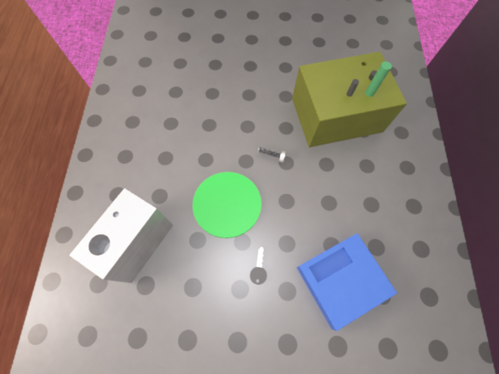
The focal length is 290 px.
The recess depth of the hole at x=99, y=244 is 4 cm.
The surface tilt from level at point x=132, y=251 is 90 degrees.
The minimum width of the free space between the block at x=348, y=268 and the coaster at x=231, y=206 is 7 cm.
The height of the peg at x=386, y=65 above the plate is 5 cm.
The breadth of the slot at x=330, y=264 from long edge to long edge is 2 cm.
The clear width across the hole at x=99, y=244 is 2 cm.
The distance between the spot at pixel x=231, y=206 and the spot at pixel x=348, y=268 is 16 cm.
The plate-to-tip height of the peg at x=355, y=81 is 2 cm.
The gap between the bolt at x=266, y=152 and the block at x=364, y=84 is 4 cm.
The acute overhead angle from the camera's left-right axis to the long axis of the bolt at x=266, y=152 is 19 degrees.
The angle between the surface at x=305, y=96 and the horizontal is 90 degrees.
